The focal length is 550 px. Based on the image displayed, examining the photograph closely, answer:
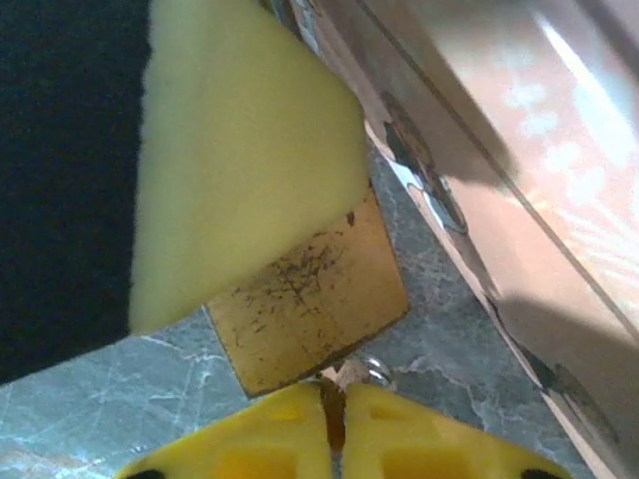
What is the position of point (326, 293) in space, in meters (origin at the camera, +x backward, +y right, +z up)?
(-0.081, 0.001, -0.008)

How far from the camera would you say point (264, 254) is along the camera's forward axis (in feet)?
0.193

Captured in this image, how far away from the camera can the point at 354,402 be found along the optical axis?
8.3 cm

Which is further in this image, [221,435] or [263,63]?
[221,435]

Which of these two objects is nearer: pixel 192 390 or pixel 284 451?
pixel 284 451

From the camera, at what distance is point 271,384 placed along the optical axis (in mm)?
79

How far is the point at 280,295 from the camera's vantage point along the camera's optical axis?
0.078 meters

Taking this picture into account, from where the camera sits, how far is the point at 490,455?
68 millimetres

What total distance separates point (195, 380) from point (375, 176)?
57 mm

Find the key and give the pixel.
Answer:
(348, 376)

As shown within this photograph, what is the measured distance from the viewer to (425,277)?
4.54 inches

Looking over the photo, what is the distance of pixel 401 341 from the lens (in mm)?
114

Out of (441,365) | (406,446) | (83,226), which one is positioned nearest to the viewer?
(83,226)

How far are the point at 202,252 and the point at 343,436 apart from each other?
39mm

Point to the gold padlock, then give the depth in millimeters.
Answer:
(309, 310), 80 millimeters

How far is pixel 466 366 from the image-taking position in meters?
0.113

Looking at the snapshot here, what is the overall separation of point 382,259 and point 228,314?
2.6 cm

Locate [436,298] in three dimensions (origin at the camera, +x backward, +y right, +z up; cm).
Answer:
(-11.5, 2.5, -1.2)

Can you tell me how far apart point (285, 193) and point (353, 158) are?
0.016 m
